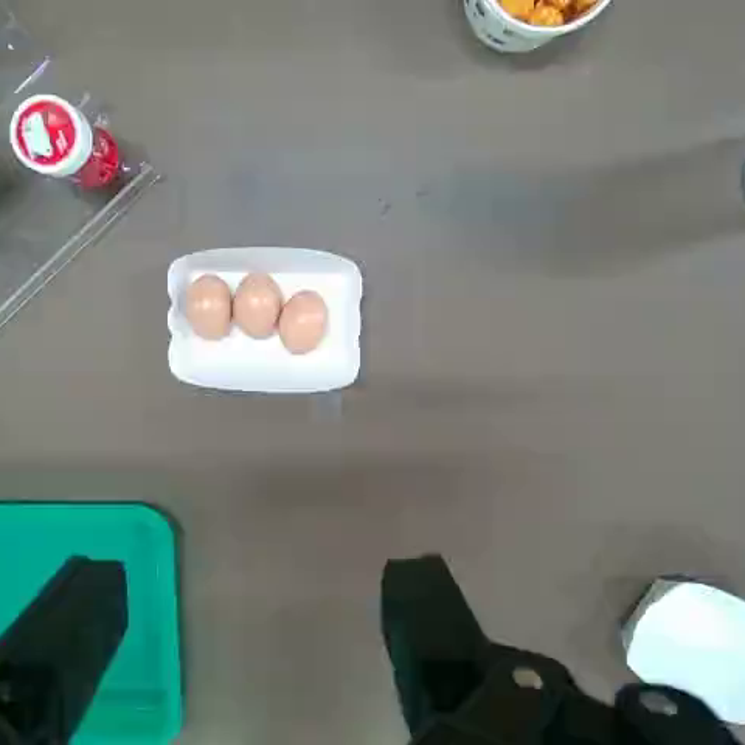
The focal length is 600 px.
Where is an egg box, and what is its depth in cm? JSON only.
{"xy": [235, 363], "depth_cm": 55.0}
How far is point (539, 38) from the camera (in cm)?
47.2
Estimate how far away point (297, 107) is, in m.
0.529
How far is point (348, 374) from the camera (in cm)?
54.8
